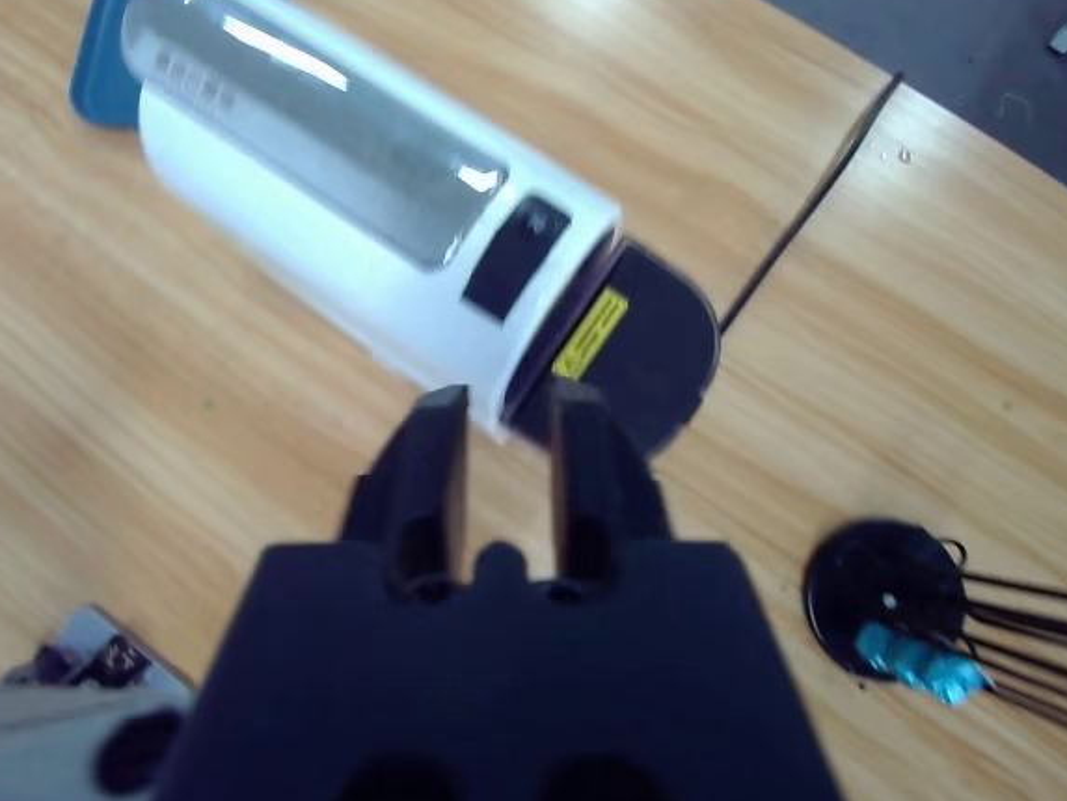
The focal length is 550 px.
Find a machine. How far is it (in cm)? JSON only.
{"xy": [364, 189], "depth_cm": 20.9}
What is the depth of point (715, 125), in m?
0.436
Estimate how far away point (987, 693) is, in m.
0.380
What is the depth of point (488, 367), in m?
0.216
